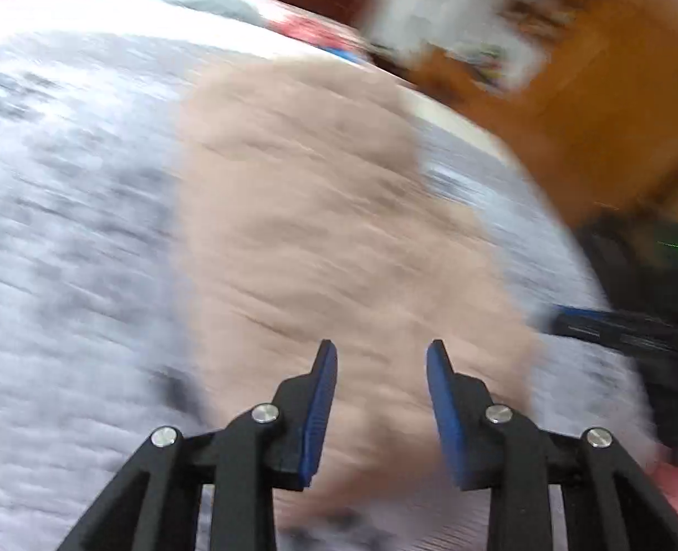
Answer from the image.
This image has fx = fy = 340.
1. For my depth test, please say which of the spot at pixel (500, 95) and the spot at pixel (173, 178) is the farther object. Reply in plain English.
The spot at pixel (500, 95), by depth.
2. The spot at pixel (286, 513) — depth? Reply in plain English.
Close to 164 millimetres.
3. Where along the depth axis is the spot at pixel (661, 154), counting from the camera? Reply in plain English.
Its depth is about 1019 millimetres.
4. Is the spot at pixel (620, 73) nearer to the camera than the spot at pixel (434, 529), or the other way round? Reply in plain English.
The spot at pixel (434, 529) is in front.
5. From the camera, how far is the spot at pixel (179, 330)? Reply in plain English.
The depth is 205 millimetres.
